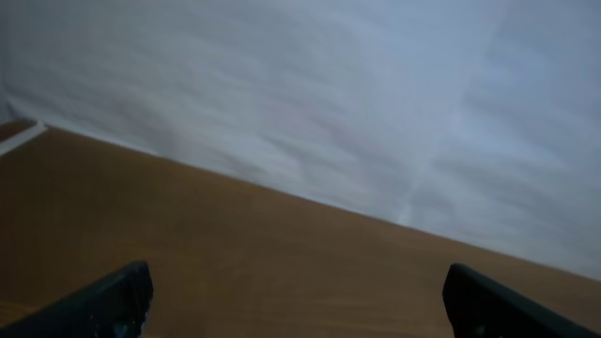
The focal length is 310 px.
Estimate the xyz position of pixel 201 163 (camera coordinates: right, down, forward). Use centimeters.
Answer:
(-20.3, -1.3, 67.1)

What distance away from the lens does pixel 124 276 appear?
8.6 centimetres

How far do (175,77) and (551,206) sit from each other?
0.837 m

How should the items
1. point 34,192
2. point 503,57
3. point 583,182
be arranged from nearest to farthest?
point 34,192 < point 503,57 < point 583,182

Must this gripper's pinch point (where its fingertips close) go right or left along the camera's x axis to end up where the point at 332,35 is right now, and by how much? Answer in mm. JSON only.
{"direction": "right", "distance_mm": 70}

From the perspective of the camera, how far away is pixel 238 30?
0.550 meters

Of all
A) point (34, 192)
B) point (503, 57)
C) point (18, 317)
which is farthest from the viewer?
point (503, 57)

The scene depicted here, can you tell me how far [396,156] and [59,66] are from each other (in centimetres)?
70.2

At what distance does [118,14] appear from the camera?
548 millimetres

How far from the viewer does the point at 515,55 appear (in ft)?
1.769

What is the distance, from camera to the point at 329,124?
616 mm

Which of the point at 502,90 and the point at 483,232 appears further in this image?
the point at 483,232

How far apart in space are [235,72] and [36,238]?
1.319 ft

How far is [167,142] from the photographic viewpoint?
0.652 m

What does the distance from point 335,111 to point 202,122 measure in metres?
0.274

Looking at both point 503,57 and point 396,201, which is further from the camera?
point 396,201

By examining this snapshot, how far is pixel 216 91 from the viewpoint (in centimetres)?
60.1

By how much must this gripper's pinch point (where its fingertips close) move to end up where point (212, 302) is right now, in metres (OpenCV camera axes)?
(-0.102, 0.131, 0.284)

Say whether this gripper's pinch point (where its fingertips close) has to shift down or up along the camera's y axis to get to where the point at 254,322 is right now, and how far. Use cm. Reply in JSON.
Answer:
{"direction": "down", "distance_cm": 15.2}

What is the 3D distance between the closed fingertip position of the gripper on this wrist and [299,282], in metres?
0.381

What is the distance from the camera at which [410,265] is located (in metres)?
0.572

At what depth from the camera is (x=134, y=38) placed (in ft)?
1.853

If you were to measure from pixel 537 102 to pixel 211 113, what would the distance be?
24.79 inches

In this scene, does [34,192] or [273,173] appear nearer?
[34,192]

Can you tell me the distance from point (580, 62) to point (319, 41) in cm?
46.4

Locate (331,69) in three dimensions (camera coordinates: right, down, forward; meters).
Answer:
(0.072, -0.187, 0.571)

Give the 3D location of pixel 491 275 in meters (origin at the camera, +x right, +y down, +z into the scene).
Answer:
(0.404, 0.216, 0.617)
